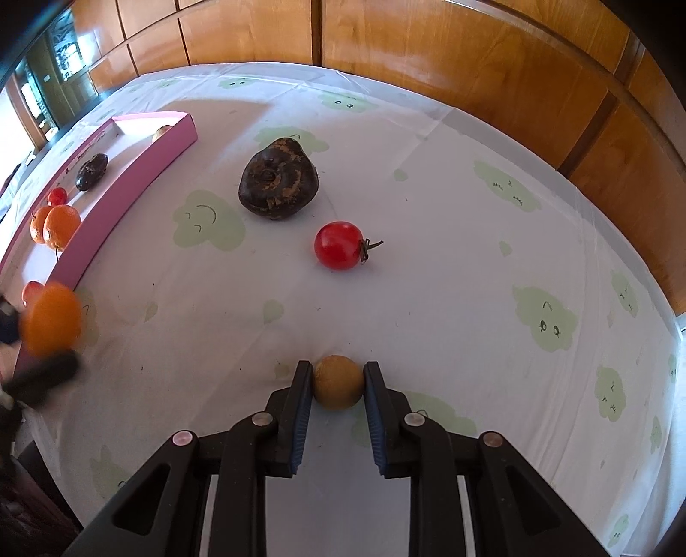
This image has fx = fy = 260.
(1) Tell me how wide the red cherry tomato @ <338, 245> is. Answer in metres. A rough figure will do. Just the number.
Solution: 0.03
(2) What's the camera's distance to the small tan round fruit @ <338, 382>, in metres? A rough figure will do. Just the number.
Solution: 0.10
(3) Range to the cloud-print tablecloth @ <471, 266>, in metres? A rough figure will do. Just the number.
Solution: 0.15
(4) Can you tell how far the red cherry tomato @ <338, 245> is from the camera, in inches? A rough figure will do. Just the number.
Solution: 5
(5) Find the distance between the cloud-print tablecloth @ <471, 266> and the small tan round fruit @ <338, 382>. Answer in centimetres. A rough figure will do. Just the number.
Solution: 11
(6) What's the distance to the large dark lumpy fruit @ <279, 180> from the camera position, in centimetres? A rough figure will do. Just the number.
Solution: 14
